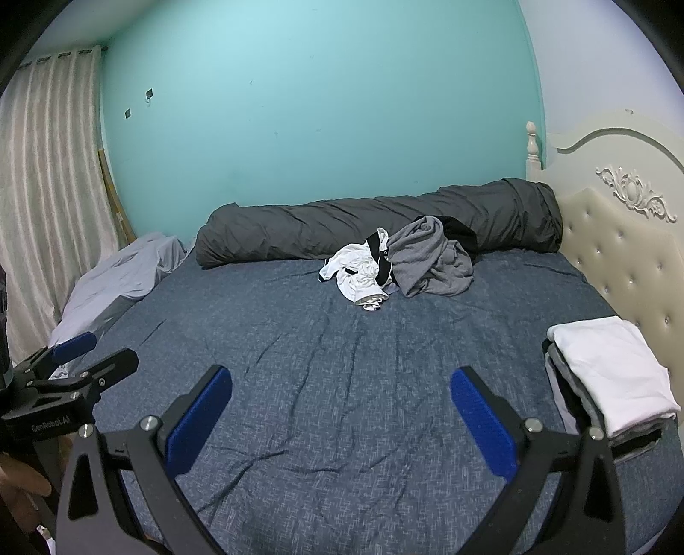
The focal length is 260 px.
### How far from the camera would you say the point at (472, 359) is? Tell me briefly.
Approximately 575 mm.

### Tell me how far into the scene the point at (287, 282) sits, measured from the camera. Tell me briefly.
Roughly 1004 mm.

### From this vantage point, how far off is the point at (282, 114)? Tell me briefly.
Close to 1087 mm.

